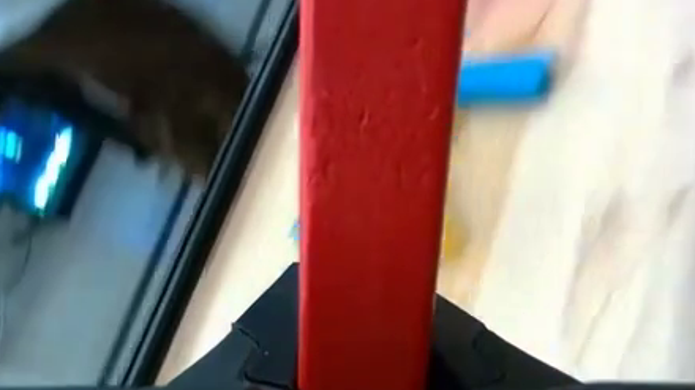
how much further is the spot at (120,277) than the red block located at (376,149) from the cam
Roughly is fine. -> 188 cm
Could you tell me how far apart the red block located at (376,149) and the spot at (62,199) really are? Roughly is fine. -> 272 cm
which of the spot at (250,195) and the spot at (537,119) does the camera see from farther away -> the spot at (250,195)
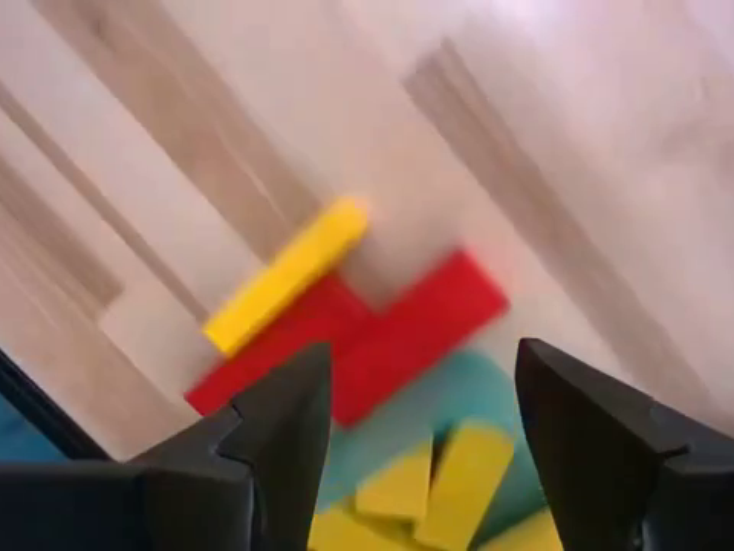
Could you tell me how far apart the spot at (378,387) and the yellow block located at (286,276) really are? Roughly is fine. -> 6 cm
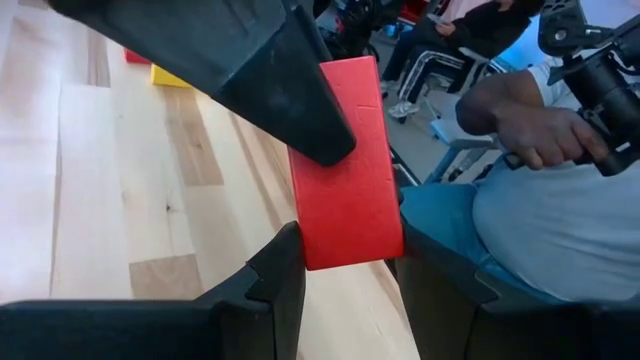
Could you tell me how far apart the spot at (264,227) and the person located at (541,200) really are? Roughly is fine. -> 65 cm
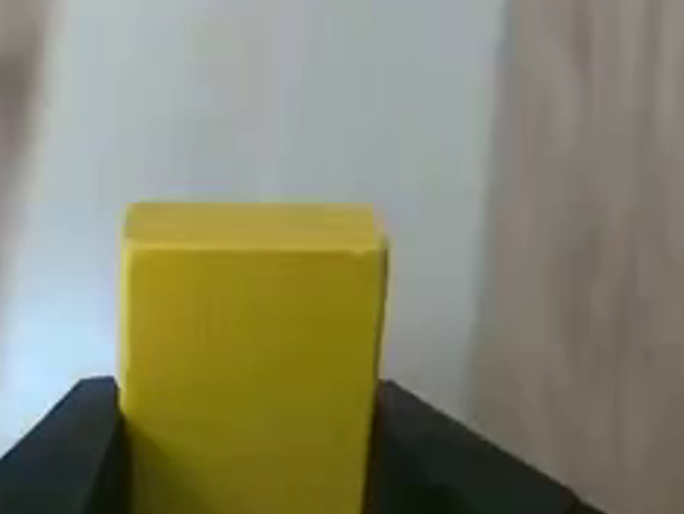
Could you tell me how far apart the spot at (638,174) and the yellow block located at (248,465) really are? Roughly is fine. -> 11 cm
